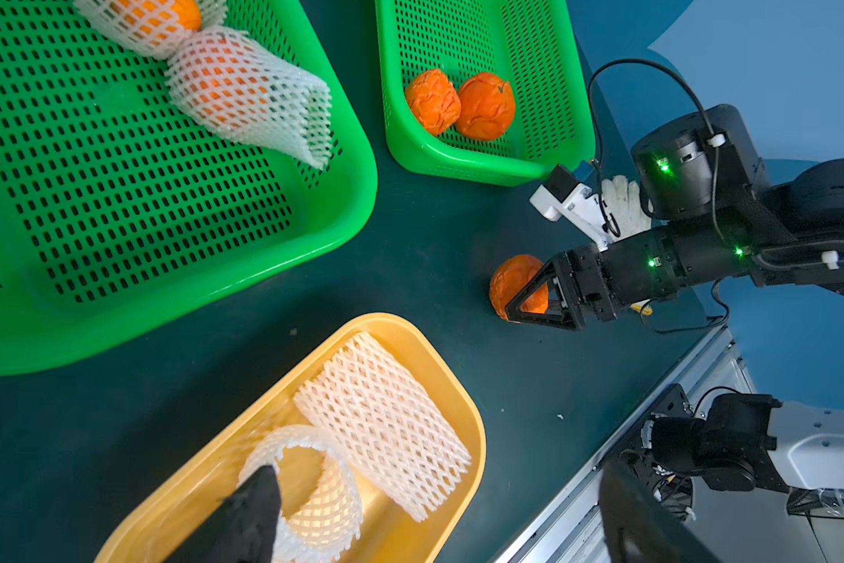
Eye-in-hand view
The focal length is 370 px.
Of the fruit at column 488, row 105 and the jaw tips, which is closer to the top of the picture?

the fruit at column 488, row 105

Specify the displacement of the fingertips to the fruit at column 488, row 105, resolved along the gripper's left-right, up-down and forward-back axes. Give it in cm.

6 centimeters to the right, 3 centimeters up, 39 centimeters forward

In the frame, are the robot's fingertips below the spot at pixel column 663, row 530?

no

